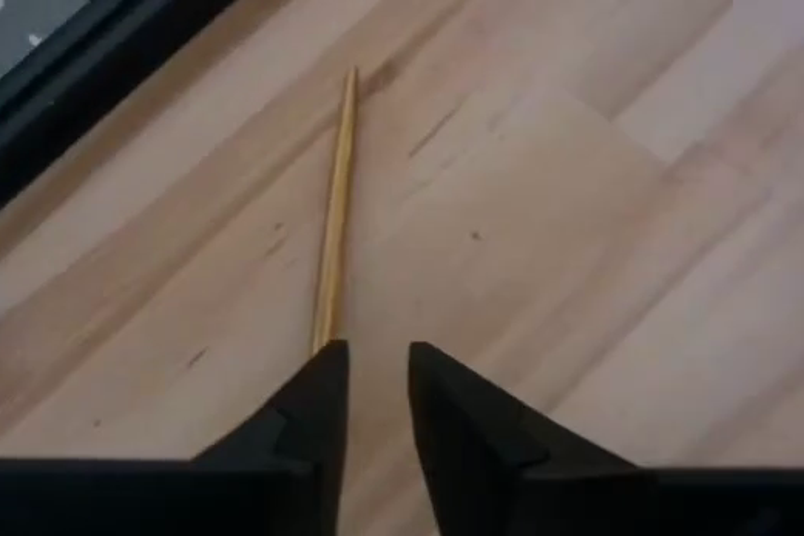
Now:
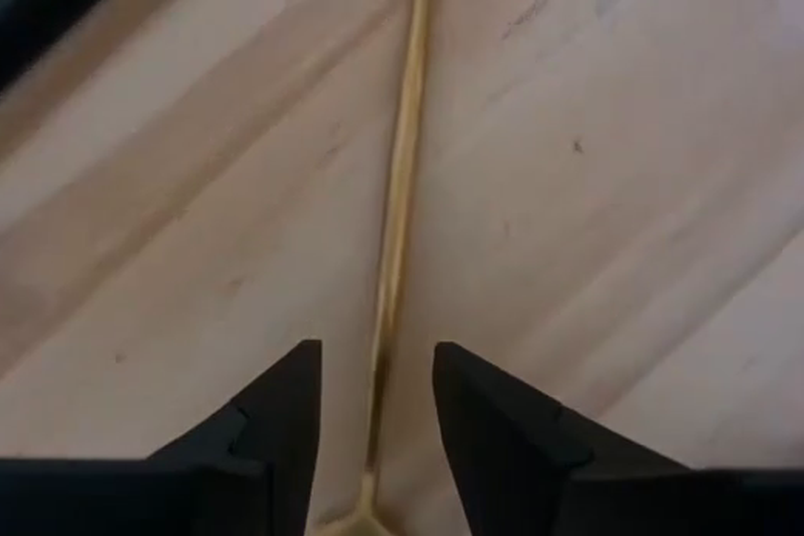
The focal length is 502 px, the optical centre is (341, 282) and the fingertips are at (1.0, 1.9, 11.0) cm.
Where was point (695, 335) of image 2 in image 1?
[577, 390]
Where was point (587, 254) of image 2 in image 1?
[486, 324]
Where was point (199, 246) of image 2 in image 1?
[167, 325]
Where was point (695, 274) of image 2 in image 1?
[574, 338]
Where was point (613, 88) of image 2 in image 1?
[502, 190]
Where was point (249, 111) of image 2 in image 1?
[207, 215]
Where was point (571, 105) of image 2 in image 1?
[469, 204]
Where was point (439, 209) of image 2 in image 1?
[363, 292]
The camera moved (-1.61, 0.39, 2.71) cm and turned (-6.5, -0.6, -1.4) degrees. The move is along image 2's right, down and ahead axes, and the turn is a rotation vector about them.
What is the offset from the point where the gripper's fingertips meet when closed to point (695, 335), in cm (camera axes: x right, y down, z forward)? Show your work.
In image 1: (577, 390)
Lens distortion: small
Without the rotation = (577, 390) rotated by (6.5, 0.6, 1.4) degrees = (577, 338)
Parallax in x = 577 - 695 = -118 px
Pixels from centre = 577 - 341 = 236 px
Depth = (focal length · move right - pixels from centre · move ahead) / parallax = (502 · (-1.61) - 236 · 2.71) / (-118) = (-808.22 - 639.56) / (-118) = -1447.78 / (-118) = 12.3 cm
Right of the camera = (x - centre x) · depth / focal length = (695 - 341) · 12.3 / 502 = 8.7 cm
Down from the camera = (y - centre y) · depth / focal length = (335 - 282) · 12.3 / 502 = 1.3 cm
From the fingertips = (right, down, depth) - fingertips = (8.7, 1.3, 12.3) - (1.0, 1.9, 11.0) = (7.7, -0.6, 1.3) cm
Would the fingertips close on that exact spot? no
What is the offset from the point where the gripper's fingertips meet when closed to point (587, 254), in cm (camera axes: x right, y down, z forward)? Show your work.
In image 1: (486, 324)
Lens distortion: small
Without the rotation = (486, 324) rotated by (6.5, 0.6, 1.4) degrees = (491, 271)
Parallax in x = 491 - 587 = -96 px
Pixels from centre = 491 - 341 = 150 px
Depth = (focal length · move right - pixels from centre · move ahead) / parallax = (502 · (-1.61) - 150 · 2.71) / (-96) = (-808.22 - 406.5) / (-96) = -1214.72 / (-96) = 12.7 cm
Right of the camera = (x - centre x) · depth / focal length = (587 - 341) · 12.7 / 502 = 6.2 cm
Down from the camera = (y - centre y) · depth / focal length = (254 - 282) · 12.7 / 502 = -0.7 cm
From the fingertips = (right, down, depth) - fingertips = (6.2, -0.7, 12.7) - (1.0, 1.9, 11.0) = (5.2, -2.6, 1.7) cm
Would the fingertips close on that exact spot? no
